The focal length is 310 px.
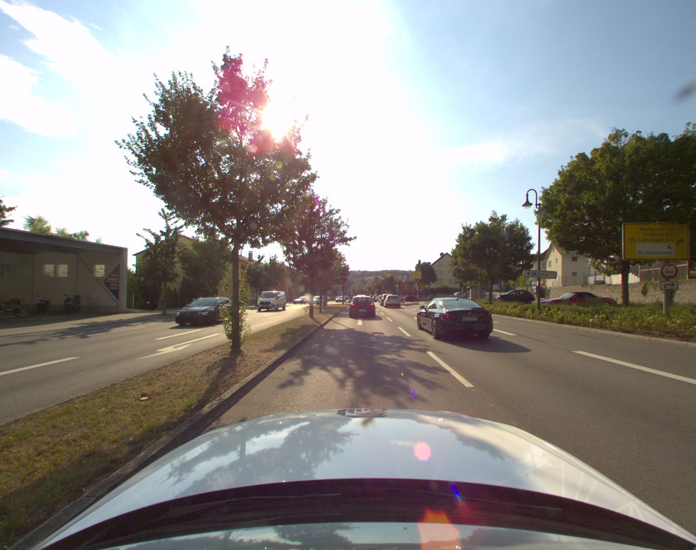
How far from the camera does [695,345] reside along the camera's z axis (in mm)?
7610

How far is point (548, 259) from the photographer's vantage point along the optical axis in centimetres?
6783

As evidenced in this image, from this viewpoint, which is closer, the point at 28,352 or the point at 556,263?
the point at 28,352

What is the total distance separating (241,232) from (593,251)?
15.0 metres

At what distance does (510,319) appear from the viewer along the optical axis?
16.6m

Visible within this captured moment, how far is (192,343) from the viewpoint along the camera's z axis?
9803 mm

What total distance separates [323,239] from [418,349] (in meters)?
9.70

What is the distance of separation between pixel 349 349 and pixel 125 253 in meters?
24.9

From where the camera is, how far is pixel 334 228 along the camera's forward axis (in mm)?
18015

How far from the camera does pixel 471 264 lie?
27.3 m

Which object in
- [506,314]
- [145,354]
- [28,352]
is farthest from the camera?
[506,314]

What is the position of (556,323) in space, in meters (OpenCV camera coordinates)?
(9.29, 2.13, 13.26)

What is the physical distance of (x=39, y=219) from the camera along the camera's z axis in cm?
3215

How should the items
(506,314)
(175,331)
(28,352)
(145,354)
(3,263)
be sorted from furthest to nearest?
(3,263), (506,314), (175,331), (28,352), (145,354)

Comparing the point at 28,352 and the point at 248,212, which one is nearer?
the point at 248,212

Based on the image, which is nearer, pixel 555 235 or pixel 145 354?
pixel 145 354

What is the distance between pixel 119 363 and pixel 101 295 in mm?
23454

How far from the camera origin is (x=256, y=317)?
2209cm

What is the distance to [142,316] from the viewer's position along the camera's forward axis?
2334cm

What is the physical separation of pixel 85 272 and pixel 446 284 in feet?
233

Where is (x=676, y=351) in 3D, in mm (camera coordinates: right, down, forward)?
(8125, 1859, 7218)

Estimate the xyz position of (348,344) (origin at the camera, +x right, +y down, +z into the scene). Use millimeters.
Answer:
(17, 2121, 9315)

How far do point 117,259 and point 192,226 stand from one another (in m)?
23.0
